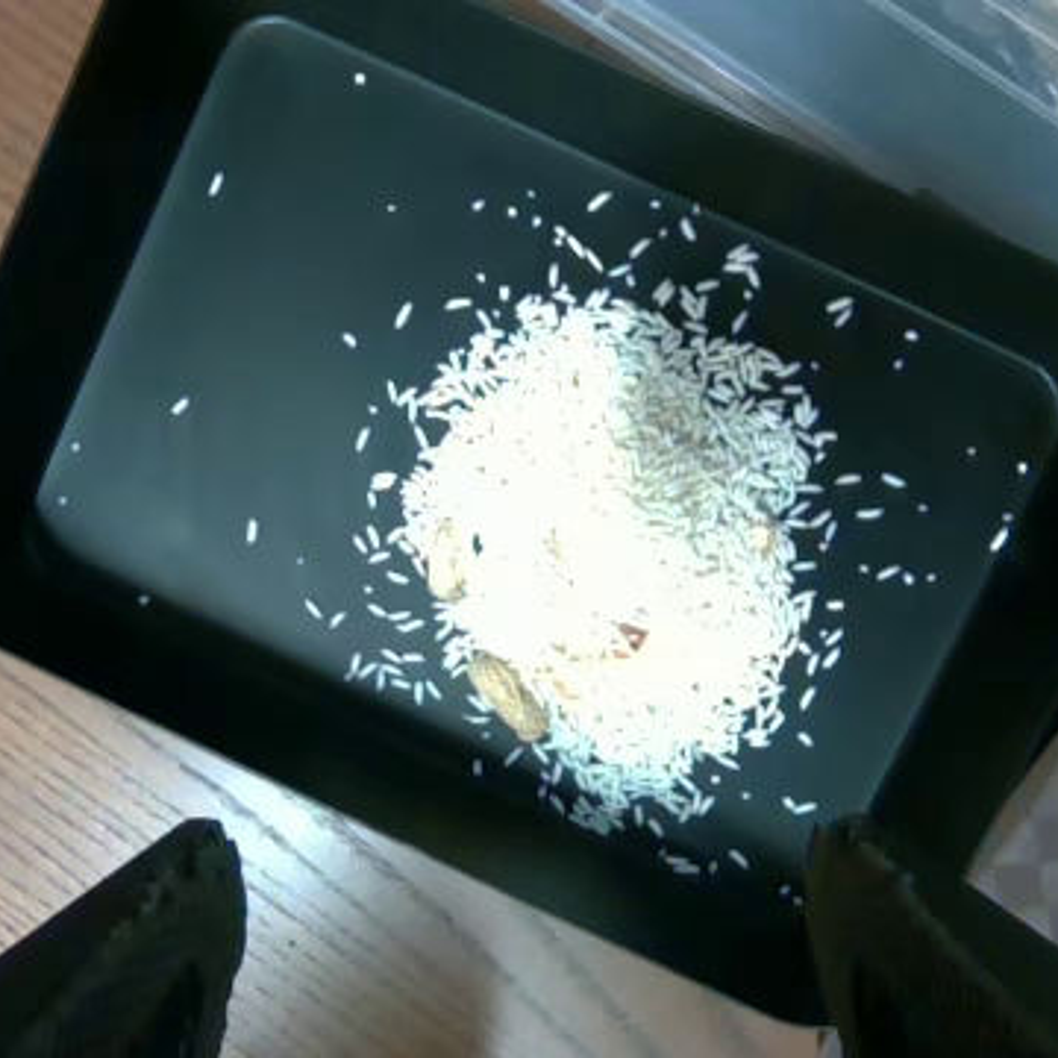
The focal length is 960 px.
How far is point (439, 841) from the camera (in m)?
0.235
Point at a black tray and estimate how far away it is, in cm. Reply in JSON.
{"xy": [401, 113], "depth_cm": 25.7}
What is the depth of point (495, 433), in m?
0.259
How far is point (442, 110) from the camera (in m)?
0.256
